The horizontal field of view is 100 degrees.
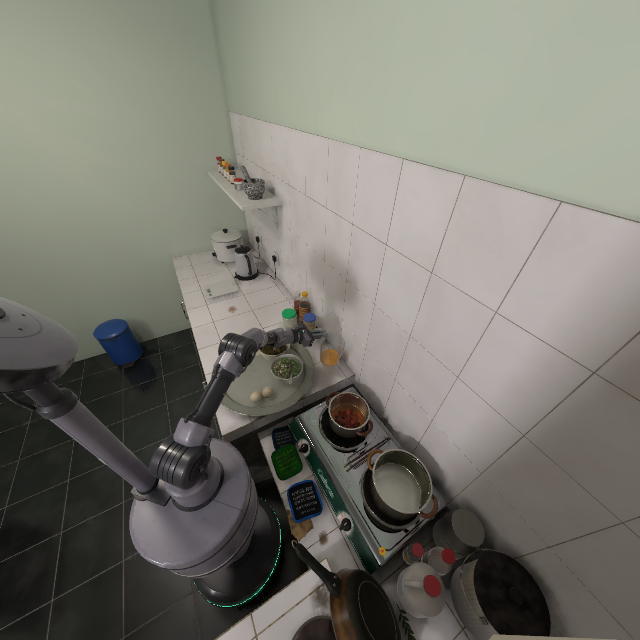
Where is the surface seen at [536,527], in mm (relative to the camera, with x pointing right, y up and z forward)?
(576, -552, 709)

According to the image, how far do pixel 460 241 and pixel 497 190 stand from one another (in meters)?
0.130

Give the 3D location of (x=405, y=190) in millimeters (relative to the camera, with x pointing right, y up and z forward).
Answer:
(241, 365, 751)

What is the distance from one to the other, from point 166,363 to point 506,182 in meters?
2.686

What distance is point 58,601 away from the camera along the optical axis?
1.306 metres

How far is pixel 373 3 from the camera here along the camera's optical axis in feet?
2.189

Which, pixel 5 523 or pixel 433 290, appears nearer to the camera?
pixel 433 290

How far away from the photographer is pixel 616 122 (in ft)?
1.269

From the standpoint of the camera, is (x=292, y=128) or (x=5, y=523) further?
(x=5, y=523)

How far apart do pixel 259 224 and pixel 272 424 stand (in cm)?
151.6

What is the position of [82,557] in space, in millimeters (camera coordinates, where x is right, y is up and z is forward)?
(-1274, -1274, 1429)

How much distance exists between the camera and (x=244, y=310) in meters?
1.776

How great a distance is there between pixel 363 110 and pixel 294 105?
49.4 cm

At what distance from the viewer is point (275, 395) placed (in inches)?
50.71

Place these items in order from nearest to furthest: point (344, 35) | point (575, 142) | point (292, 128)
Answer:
point (575, 142) → point (344, 35) → point (292, 128)

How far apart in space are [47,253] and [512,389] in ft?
9.096

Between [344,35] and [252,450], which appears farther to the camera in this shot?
[252,450]

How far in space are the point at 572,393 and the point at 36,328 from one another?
0.991 m

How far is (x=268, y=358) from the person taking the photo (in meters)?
1.407

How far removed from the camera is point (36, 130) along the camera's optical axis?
1541 millimetres

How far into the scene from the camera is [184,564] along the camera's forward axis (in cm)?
70.1

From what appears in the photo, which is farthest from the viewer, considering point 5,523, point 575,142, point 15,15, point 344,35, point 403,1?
point 5,523

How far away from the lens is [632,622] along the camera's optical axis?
0.571 metres
